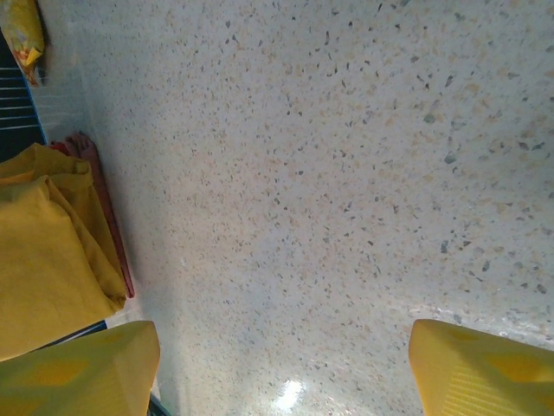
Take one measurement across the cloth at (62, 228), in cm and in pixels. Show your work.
Actual size: about 20.9 cm
Endpoints: (62, 154), (62, 335)
Size in pixels = 335 - 154 = 181 px
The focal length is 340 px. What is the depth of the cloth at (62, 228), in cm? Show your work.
Distance = focal length * actual size / size in pixels = 340 * 20.9 / 181 = 39.3 cm
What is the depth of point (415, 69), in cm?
12.6
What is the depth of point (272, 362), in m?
0.26
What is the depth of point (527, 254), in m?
0.12
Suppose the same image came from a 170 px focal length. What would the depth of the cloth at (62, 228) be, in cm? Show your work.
Distance = focal length * actual size / size in pixels = 170 * 20.9 / 181 = 19.6 cm
